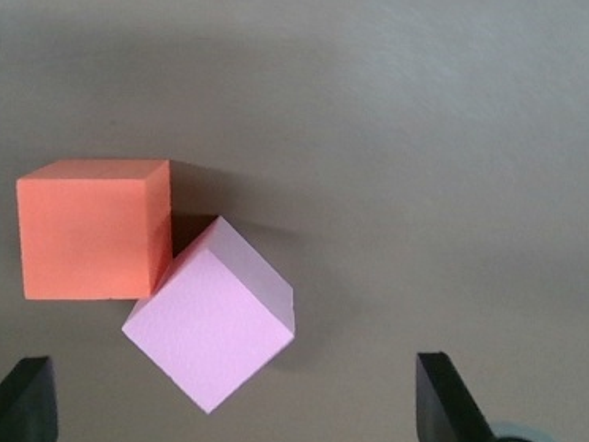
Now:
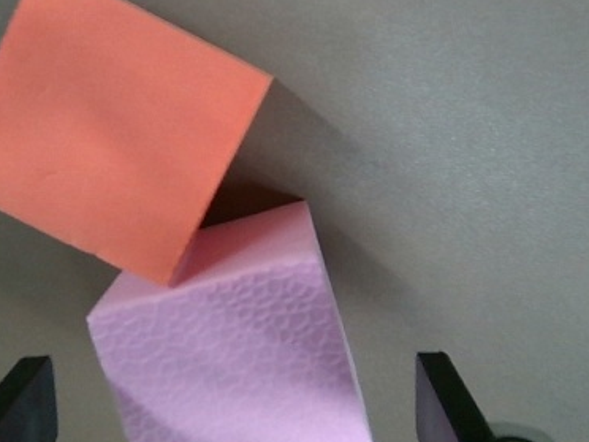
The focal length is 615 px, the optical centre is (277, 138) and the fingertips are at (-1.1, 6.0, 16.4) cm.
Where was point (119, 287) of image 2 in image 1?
[133, 308]
